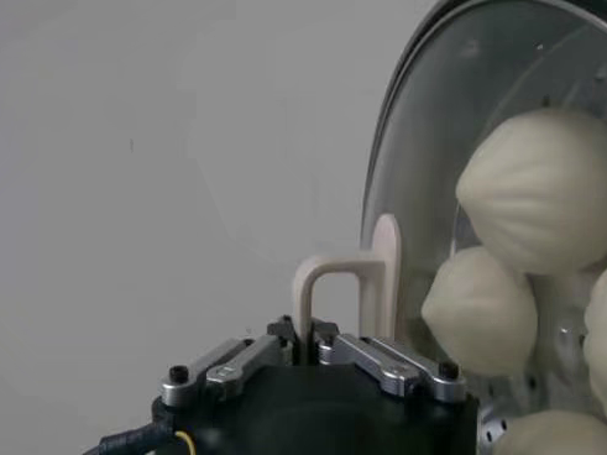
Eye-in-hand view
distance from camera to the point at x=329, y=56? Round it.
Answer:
49 centimeters
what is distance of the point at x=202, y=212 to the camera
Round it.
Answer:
49 centimeters
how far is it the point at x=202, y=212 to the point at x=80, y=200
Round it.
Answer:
15 centimeters
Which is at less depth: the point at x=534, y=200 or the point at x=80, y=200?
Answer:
the point at x=534, y=200
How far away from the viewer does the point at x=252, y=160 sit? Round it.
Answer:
49 centimeters
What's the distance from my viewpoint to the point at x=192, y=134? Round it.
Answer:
48 centimeters
